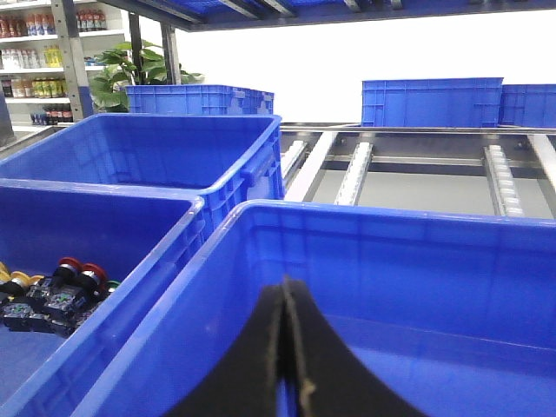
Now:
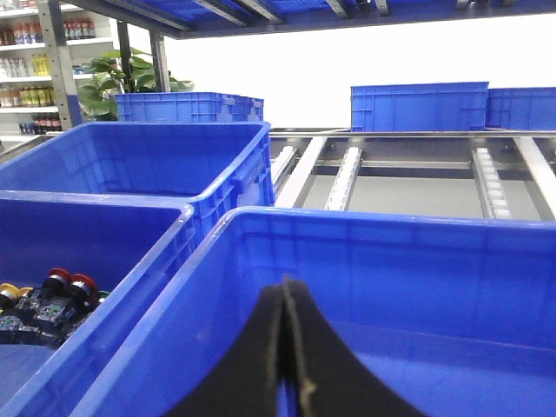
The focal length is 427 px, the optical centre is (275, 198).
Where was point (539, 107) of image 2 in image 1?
[554, 104]
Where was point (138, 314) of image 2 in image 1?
[148, 305]
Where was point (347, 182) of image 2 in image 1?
[357, 178]
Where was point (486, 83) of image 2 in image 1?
[501, 79]
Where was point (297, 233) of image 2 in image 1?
[307, 227]
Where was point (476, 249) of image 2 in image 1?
[489, 247]
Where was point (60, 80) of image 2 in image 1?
[72, 71]
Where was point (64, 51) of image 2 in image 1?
[76, 43]
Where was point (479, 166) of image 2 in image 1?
[492, 163]
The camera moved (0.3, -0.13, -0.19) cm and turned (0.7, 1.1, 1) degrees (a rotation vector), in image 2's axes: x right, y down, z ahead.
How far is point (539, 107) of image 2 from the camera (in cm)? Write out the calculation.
In image 1: (554, 104)
Lens distortion: small
Without the rotation = (554, 104) rotated by (-0.7, -1.1, -1) degrees = (540, 106)
Disparity in x = 540 - 539 = 1 px, too small to triangulate
Depth ≈ 158.8 cm
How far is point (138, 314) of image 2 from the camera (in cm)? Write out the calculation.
In image 1: (148, 305)
Lens distortion: small
Without the rotation = (148, 305) rotated by (-0.7, -1.1, -1) degrees = (141, 314)
Disparity in x = 141 - 138 = 3 px, too small to triangulate
Depth ≈ 40.6 cm
